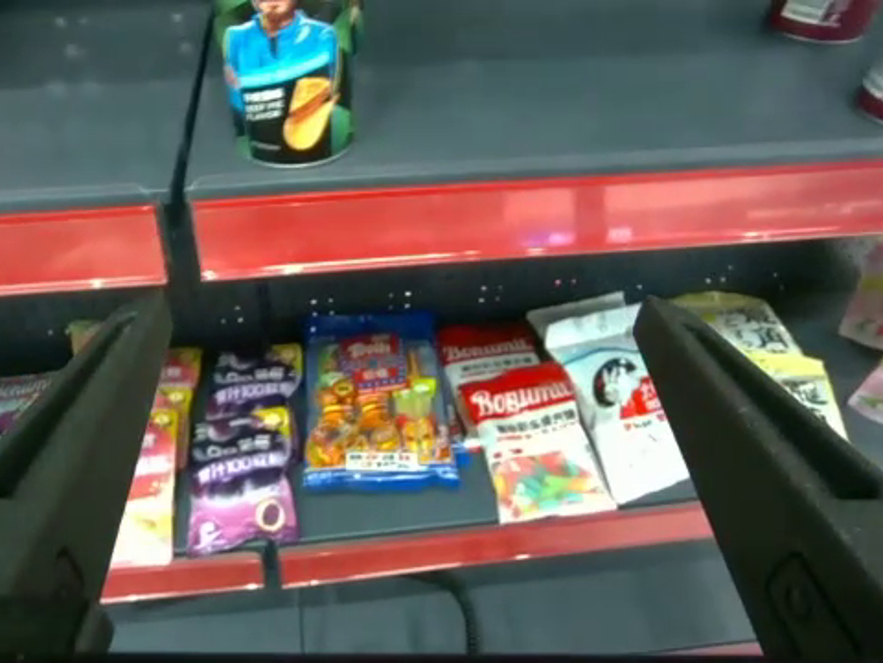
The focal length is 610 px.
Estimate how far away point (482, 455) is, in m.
0.67
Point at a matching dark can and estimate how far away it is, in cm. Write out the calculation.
Pixel: (286, 39)
Endpoints: (227, 82), (352, 82)
Size in the image = 352 - 227 = 125 px
Real size ≈ 6.1 cm
Depth = focal length * real size / size in the image = 610 * 6.1 / 125 = 29.8 cm
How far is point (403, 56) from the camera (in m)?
0.42
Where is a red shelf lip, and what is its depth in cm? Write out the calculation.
Pixel: (339, 231)
Endpoints: (570, 177), (575, 253)
Size in the image = sqrt((575 - 570)^2 + (253 - 177)^2) = 76 px
Real size ≈ 3.9 cm
Depth = focal length * real size / size in the image = 610 * 3.9 / 76 = 31.3 cm
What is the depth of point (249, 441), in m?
0.67
